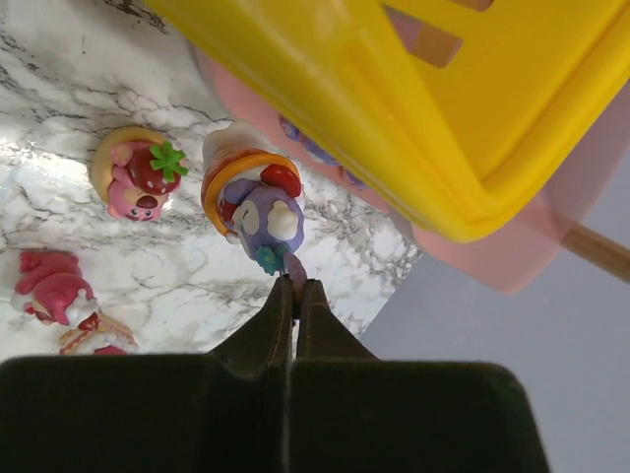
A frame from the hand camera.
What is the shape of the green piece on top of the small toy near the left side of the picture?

The green piece is shaped like a leafy star with several points.

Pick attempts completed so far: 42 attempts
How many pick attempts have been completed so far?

42 attempts

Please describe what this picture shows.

A dark gripper is positioned at a small, colourful figurine on a marble-patterned surface, with other figurines nearby and yellow and pink plastic objects above.

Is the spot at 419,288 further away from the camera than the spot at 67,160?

yes

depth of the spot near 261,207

about 0.163 m

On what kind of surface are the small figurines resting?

The figurines are resting on a white surface with grey marble-like veins.

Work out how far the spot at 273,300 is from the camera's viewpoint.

about 0.121 m

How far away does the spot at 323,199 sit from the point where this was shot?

about 0.431 m

